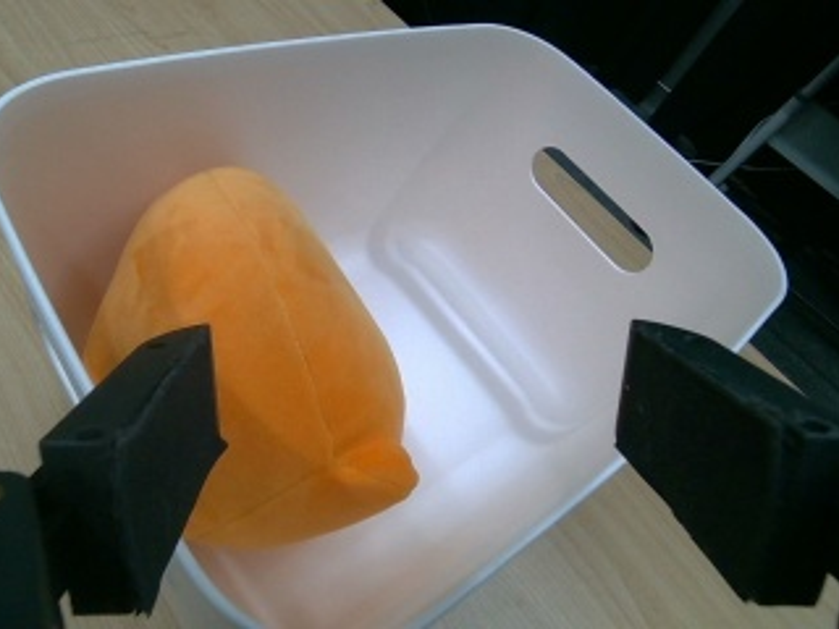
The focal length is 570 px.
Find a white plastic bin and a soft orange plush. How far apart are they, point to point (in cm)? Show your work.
White plastic bin: pixel (722, 247), depth ~ 24.9 cm
Soft orange plush: pixel (255, 355), depth ~ 16.0 cm
Offset across the image ~ 19.1 cm
Depth offset = 24.9 - 16.0 = 8.9 cm
Distance = sqrt(offset across the image**2 + depth offset**2) = sqrt(19.1**2 + 8.9**2) = 21.1 cm
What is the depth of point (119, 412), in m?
0.069
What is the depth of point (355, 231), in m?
0.341
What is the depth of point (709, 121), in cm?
180.7
